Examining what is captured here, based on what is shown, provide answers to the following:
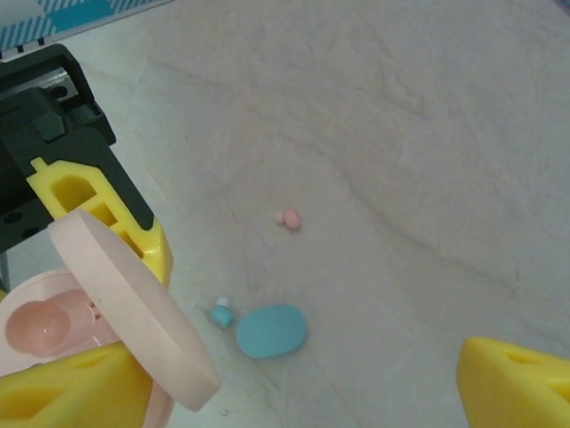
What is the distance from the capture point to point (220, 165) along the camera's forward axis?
1.446 feet

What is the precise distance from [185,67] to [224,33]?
0.236 feet

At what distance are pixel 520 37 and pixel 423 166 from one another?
0.746 ft

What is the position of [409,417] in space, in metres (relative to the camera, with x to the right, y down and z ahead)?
(0.101, 0.164, 0.325)

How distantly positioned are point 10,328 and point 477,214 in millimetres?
384

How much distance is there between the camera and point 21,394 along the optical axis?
0.07 meters

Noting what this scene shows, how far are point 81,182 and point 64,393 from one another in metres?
0.08

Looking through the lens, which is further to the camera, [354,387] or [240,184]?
[240,184]

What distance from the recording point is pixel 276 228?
404 mm

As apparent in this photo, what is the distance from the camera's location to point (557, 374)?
0.07 meters

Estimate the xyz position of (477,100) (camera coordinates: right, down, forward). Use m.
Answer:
(0.217, -0.127, 0.446)

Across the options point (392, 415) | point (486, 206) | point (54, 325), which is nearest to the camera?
point (54, 325)

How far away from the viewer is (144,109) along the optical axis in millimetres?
484

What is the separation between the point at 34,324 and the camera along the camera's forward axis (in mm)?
116

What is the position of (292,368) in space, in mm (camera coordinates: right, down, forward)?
(7, 132, 349)

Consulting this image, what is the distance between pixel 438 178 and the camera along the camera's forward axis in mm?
410

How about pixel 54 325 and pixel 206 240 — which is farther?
pixel 206 240

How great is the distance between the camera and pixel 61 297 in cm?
11.7

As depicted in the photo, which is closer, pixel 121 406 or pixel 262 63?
pixel 121 406

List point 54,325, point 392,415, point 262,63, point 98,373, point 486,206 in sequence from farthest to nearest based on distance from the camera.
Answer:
1. point 262,63
2. point 486,206
3. point 392,415
4. point 54,325
5. point 98,373

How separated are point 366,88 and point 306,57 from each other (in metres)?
0.09

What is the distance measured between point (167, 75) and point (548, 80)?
0.45m

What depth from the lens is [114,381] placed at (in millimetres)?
78
